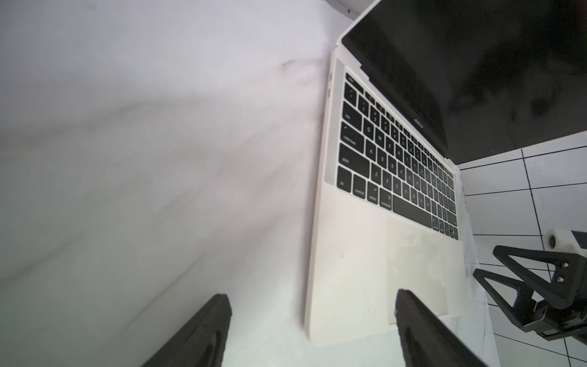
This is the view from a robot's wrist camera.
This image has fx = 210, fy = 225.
Q: From where the camera stands, is pixel [84, 166] or pixel [347, 231] closer? Answer in a sentence.
A: Pixel [84, 166] is closer to the camera.
Q: Which is further off, pixel [432, 20] or pixel [142, 274]? Answer in a sentence.
A: I think pixel [432, 20].
Q: Distance from pixel [378, 342] to pixel [351, 69]? Tell me briefly.
A: ~211 millimetres
Q: Depth estimate for pixel [378, 342], please. Answer in a sentence.
A: Pixel [378, 342] sits about 164 millimetres away.
Q: Could you check which is nearer to the camera, pixel [403, 172] or pixel [351, 69]? Tell me briefly.
A: Pixel [351, 69], it seems.
Q: How far is pixel [142, 274] located from pixel [432, 20]? Tell me briefly.
A: Approximately 224 millimetres.
